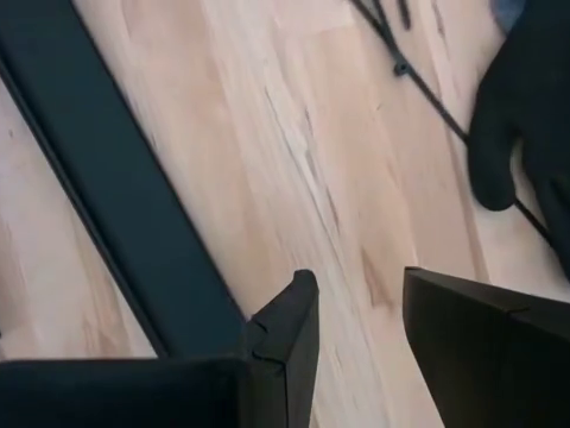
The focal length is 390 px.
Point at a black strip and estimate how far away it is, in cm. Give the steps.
Location: (32, 35)
Opposite edges: (66, 191), (148, 145)
Apparent size = √((148 − 66)² + (191 − 145)²) = 94 px
Physical size ≈ 5.1 cm
Distance from the camera = focal length × physical size ÷ apparent size = 390 × 5.1 ÷ 94 = 21.2 cm
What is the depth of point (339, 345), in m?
0.24
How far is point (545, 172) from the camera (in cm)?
24.0
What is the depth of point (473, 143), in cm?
24.0
